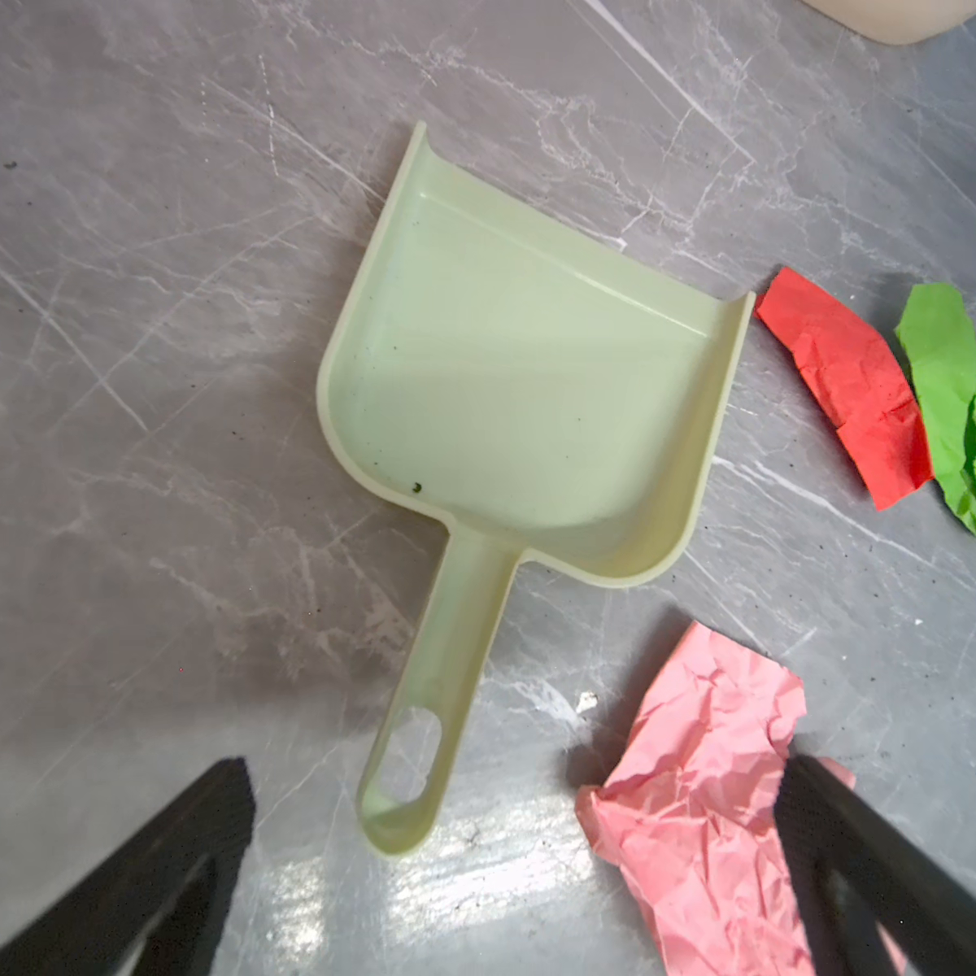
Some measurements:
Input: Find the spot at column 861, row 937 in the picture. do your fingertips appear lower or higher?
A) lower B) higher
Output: B
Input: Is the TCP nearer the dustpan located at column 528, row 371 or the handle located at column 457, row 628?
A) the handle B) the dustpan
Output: A
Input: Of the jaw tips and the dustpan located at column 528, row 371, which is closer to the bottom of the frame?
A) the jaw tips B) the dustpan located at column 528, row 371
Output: A
